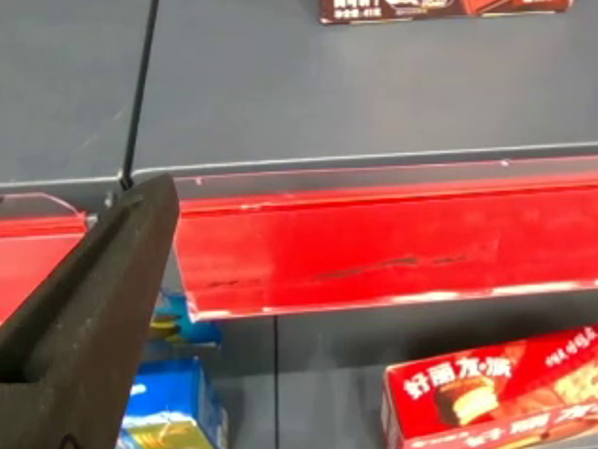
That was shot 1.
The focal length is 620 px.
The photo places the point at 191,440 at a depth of 0.469 m.
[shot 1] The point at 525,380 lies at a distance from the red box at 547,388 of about 0.017 m.
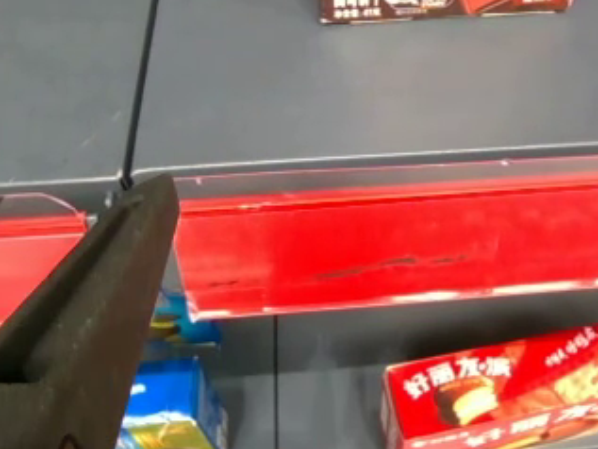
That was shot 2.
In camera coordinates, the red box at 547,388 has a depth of 0.431 m.
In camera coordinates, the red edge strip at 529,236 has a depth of 0.178 m.
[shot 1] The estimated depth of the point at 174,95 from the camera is 0.200 m.
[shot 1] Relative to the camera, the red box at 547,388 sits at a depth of 0.431 m.
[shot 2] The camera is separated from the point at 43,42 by 0.218 m.
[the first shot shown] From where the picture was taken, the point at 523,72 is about 0.193 m away.
